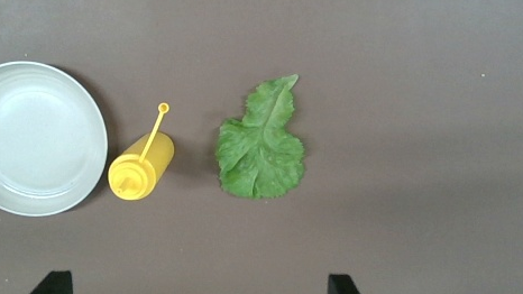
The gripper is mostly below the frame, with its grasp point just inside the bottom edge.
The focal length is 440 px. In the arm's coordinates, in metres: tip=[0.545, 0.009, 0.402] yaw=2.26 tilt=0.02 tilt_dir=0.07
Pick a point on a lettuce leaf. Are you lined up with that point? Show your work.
Lettuce leaf: pixel (258, 155)
Spot straight below the gripper: (224, 133)
Offset right in the picture ≈ 0.043 m
Offset up in the picture ≈ -0.030 m
Picture right, in the arm's axes = (cos(yaw), sin(yaw)) = (cos(2.26), sin(2.26)) = (-0.636, 0.772)
Picture up, in the arm's axes = (-sin(yaw), cos(yaw)) = (-0.772, -0.636)
Move = offset right × picture right + offset up × picture up = 0.043 × (-0.636, 0.772) + (-0.030) × (-0.772, -0.636) = (-0.004, 0.052) m
Goal = tip + move = (0.545, 0.009) + (-0.004, 0.052) = (0.541, 0.061) m
Length of the move = √((-0.004)² + 0.052²) = 0.052 m
Lined up (within 0.02 m)? 0.052 ≥ 0.02, so no
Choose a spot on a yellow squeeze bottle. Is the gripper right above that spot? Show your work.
Yellow squeeze bottle: pixel (136, 170)
Spot straight below the gripper: (224, 133)
Offset right in the picture ≈ -0.082 m
Offset up in the picture ≈ -0.014 m
Picture right, in the arm's axes = (cos(yaw), sin(yaw)) = (cos(2.26), sin(2.26)) = (-0.636, 0.772)
Picture up, in the arm's axes = (-sin(yaw), cos(yaw)) = (-0.772, -0.636)
Move = offset right × picture right + offset up × picture up = -0.082 × (-0.636, 0.772) + (-0.014) × (-0.772, -0.636) = (0.063, -0.054) m
Goal = tip + move = (0.545, 0.009) + (0.063, -0.054) = (0.608, -0.045) m
Length of the move = √(0.063² + (-0.054)²) = 0.083 m
Lined up (within 0.02 m)? 0.083 ≥ 0.02, so no
